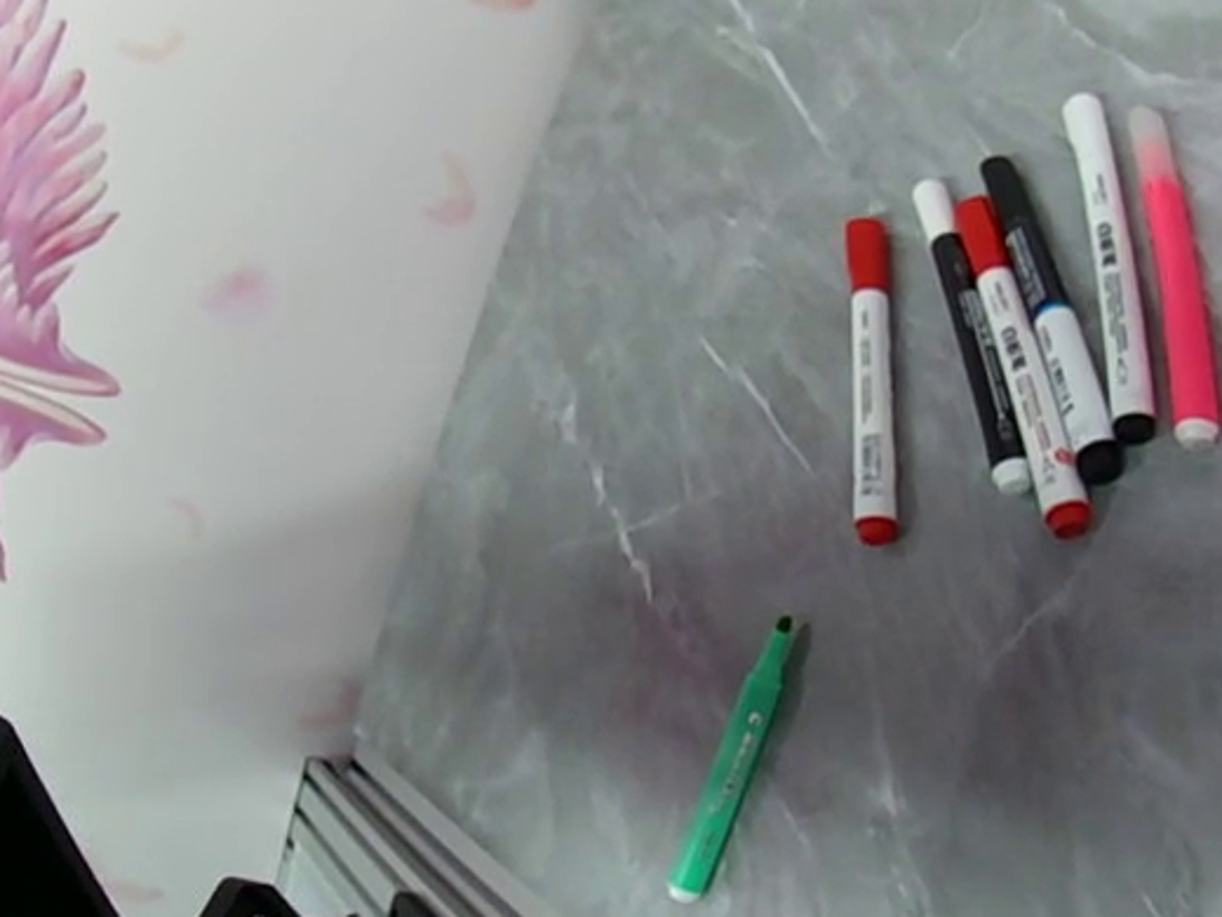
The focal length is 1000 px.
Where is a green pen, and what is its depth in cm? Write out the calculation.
Pixel: (734, 762)
Endpoints: (685, 900), (789, 616)
Span in pixels = √((789 − 685)² + (900 − 616)²) = 302 px
Physical span ≈ 12.3 cm
Depth = focal length × physical span ÷ span in pixels = 1000 × 12.3 ÷ 302 = 40.7 cm
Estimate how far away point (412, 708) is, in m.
0.639
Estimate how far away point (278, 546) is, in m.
0.715
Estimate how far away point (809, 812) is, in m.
0.366
